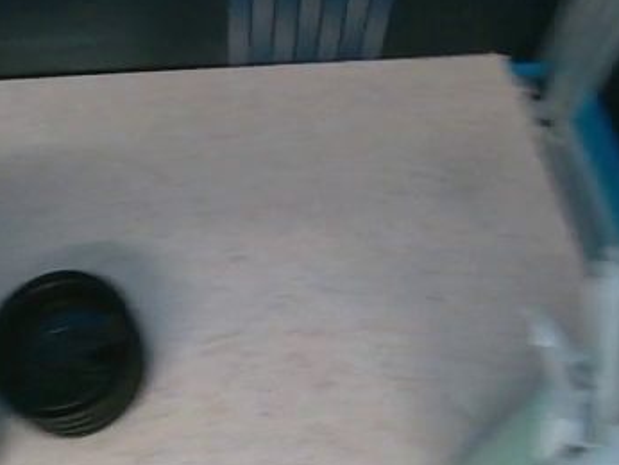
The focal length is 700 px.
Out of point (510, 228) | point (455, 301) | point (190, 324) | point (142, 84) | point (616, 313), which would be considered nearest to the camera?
point (616, 313)

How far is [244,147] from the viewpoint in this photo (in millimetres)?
537

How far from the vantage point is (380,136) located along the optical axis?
555mm

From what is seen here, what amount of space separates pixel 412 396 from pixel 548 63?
1.092 feet

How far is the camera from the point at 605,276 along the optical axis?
267 mm

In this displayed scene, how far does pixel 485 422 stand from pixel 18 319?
0.288 meters

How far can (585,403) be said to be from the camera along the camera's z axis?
0.264 metres

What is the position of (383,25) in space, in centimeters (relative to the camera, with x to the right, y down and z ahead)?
(5.8, -16.5, 57.2)

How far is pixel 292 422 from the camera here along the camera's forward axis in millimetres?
424

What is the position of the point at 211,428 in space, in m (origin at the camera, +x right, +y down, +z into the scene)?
(-0.059, 0.119, 0.417)

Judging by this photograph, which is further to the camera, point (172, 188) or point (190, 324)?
point (172, 188)

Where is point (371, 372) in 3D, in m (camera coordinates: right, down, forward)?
(0.038, 0.089, 0.448)

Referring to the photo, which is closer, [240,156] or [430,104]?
[240,156]

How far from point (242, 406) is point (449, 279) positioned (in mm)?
169

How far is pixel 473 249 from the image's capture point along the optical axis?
1.662 ft

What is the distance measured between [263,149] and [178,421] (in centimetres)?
22.0

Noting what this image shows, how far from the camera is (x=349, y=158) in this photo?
1.775 feet

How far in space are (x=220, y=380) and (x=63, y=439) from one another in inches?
3.99

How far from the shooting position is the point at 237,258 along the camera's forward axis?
0.483 metres

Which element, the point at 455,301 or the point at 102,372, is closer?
the point at 102,372

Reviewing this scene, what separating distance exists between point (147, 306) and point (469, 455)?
221mm

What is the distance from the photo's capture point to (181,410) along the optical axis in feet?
1.380

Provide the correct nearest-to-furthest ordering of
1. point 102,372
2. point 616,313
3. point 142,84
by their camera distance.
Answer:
point 616,313
point 102,372
point 142,84
